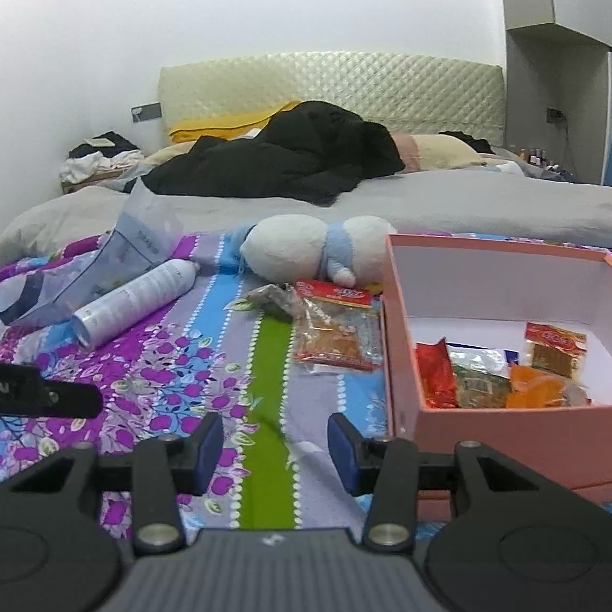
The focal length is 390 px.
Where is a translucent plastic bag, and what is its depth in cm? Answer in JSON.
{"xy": [120, 260], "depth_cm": 52.1}
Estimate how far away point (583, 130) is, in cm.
139.5
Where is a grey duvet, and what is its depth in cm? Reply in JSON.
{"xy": [480, 207], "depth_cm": 71.0}
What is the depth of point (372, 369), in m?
0.429
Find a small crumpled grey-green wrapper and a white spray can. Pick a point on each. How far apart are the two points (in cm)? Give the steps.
Small crumpled grey-green wrapper: at (273, 299), depth ~ 51.4 cm
White spray can: at (135, 302), depth ~ 53.0 cm
Offset across the image ~ 19.5 cm
Depth offset = 53.0 - 51.4 = 1.6 cm
Distance = sqrt(offset across the image**2 + depth offset**2) = sqrt(19.5**2 + 1.6**2) = 19.6 cm
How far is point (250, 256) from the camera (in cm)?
57.5
